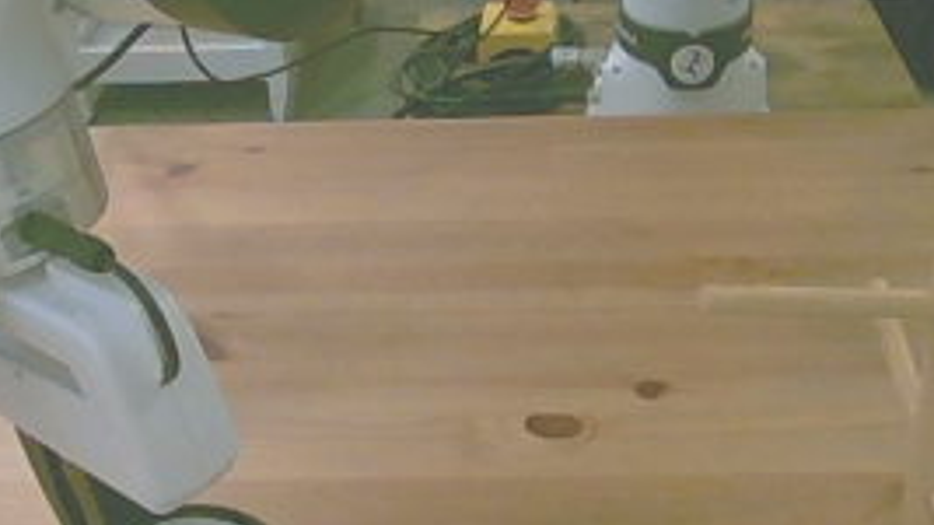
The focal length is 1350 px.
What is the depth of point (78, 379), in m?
0.432
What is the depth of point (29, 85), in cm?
43.7
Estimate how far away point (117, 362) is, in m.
0.421
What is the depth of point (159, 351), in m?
0.422
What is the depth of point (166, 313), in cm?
43.3
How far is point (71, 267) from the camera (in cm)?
43.4
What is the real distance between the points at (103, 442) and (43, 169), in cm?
9.2
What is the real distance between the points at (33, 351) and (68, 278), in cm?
3.9
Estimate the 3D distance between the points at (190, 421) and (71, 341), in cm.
4.7
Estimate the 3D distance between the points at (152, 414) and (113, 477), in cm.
3.8
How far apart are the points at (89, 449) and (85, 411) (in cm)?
2.1
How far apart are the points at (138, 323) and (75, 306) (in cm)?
2.5
